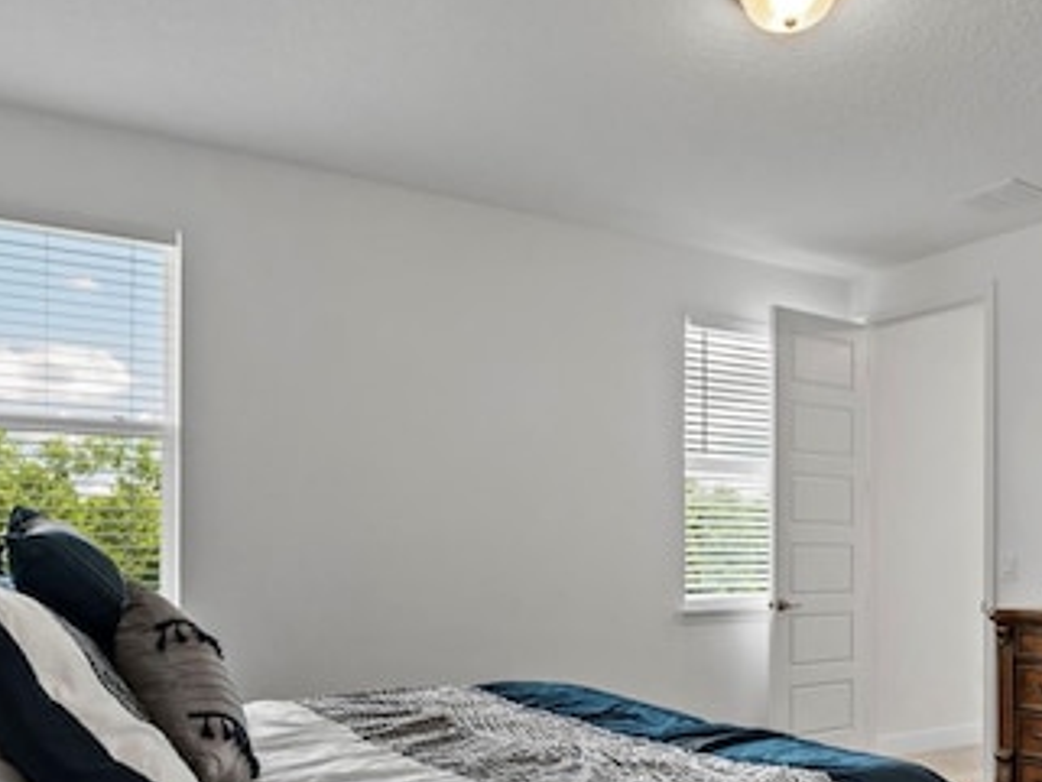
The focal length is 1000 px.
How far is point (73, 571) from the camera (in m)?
1.869
